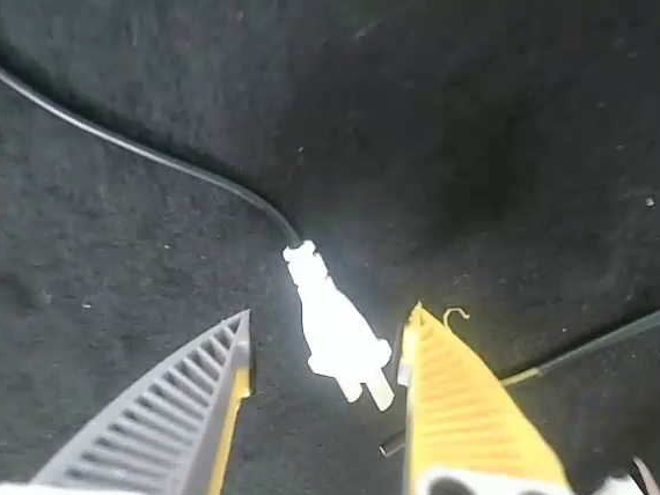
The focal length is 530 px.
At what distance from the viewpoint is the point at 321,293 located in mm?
148

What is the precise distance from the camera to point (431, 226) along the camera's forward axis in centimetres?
14.2

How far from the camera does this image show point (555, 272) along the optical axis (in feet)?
0.506

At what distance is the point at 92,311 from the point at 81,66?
0.067 meters

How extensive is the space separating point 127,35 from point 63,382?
0.332 ft

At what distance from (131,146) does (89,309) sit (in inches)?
2.01

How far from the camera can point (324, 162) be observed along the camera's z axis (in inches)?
5.11

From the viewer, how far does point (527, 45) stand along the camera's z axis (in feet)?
0.409

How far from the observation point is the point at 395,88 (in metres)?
0.124

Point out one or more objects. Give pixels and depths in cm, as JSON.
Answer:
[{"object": "loose two-prong plug", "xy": [332, 329], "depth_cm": 15.1}]

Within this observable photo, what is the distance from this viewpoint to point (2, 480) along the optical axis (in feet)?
0.576

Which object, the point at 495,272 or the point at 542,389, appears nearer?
the point at 495,272

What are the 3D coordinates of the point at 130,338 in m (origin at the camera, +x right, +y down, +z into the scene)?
(-0.057, 0.026, 0.149)

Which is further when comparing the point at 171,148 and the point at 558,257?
the point at 558,257

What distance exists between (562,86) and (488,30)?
0.93 inches

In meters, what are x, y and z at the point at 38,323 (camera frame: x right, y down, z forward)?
(-0.080, 0.021, 0.143)

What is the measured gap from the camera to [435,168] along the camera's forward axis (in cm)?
13.4

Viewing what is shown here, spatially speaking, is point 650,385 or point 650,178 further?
point 650,385
